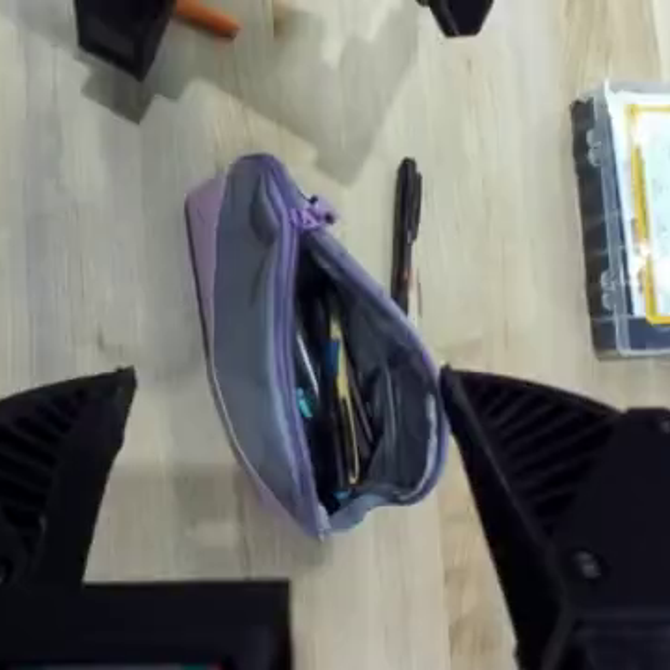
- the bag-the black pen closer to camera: The bag.
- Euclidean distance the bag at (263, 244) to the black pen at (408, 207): 14.4 centimeters.
